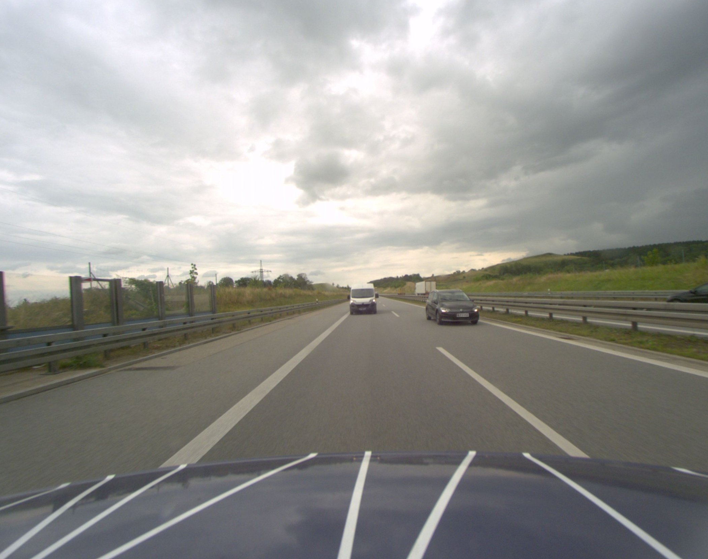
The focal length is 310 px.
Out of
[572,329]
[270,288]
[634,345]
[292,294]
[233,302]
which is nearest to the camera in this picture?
[634,345]

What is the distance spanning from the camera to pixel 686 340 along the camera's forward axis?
773cm

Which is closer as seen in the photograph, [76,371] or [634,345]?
[76,371]

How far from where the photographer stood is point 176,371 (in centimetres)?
740

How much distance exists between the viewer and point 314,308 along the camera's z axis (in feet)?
110

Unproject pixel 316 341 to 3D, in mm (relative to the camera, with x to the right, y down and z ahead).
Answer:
(-1313, 2245, 11001)

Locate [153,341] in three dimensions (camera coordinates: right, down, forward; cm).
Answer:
(-586, 185, 924)

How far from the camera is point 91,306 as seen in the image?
502 inches

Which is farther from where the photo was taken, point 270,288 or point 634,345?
point 270,288

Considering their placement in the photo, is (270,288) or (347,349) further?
(270,288)

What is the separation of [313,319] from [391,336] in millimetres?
10531

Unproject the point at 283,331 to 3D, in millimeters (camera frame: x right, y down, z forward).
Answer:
(-3258, 2483, 14548)

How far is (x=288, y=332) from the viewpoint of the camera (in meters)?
14.2

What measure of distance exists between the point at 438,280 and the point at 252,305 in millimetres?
52399

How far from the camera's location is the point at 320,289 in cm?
6378

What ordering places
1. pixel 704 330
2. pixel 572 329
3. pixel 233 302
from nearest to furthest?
pixel 704 330 < pixel 572 329 < pixel 233 302

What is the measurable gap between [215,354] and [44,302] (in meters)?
7.80

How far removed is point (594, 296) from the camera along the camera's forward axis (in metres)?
27.9

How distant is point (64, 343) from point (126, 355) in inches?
104

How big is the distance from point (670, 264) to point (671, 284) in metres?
3.26

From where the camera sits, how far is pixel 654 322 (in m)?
7.29

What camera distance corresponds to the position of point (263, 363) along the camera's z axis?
7777 mm

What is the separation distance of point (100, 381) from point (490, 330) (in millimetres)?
12334
